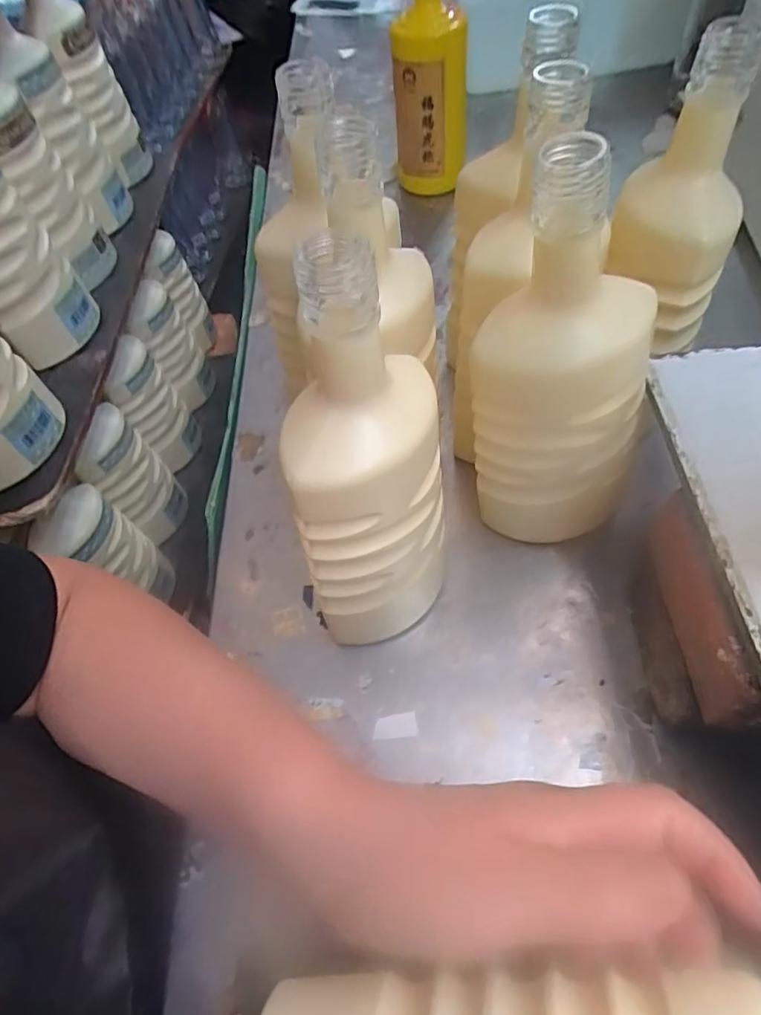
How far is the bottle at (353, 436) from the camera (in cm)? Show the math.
Edges: (345, 230), (369, 644)
Physical size ≈ 21.5 cm
Apparent size = sqrt((369 - 345)^2 + (644 - 230)^2) = 415 px
Focal length ≈ 580 px
Distance from the camera = focal length * physical size / apparent size = 580 * 21.5 / 415 = 30.0 cm
